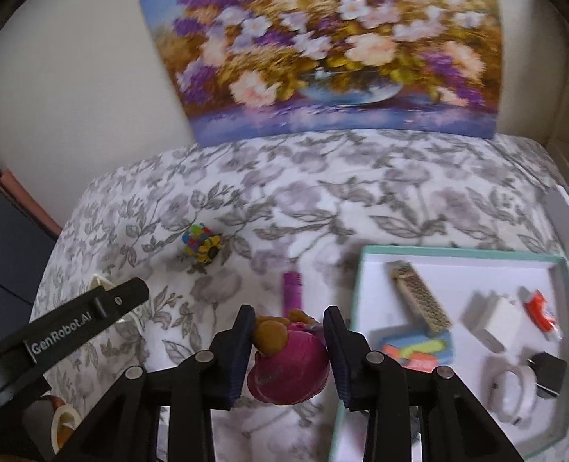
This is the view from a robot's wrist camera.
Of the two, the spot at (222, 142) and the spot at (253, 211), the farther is the spot at (222, 142).
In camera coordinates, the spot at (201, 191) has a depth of 37.4 centimetres.
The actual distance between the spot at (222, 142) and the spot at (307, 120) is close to 17.3 centimetres.
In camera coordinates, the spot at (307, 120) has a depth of 37.9 centimetres.
